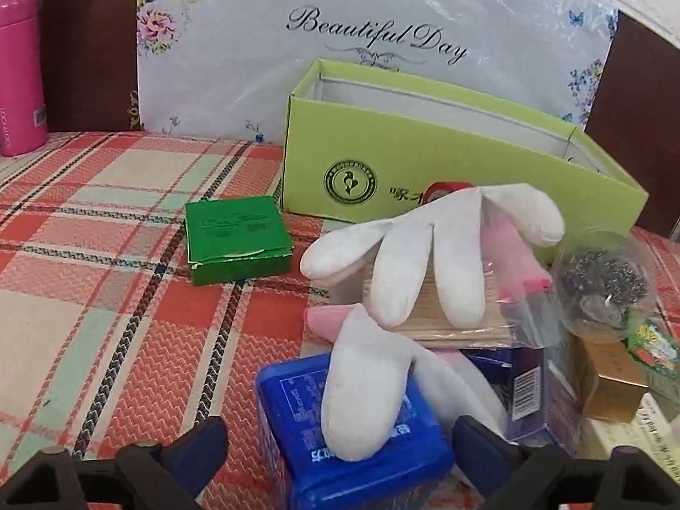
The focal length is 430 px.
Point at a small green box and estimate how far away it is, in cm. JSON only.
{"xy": [236, 239], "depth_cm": 24.6}
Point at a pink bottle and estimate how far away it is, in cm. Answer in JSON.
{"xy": [14, 67], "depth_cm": 28.8}
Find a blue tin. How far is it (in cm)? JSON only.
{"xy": [362, 464], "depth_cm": 12.4}
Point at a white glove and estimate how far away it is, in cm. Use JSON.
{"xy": [368, 389], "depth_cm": 12.6}
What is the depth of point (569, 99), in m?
0.362
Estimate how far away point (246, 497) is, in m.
0.160
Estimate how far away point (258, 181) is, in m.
0.336
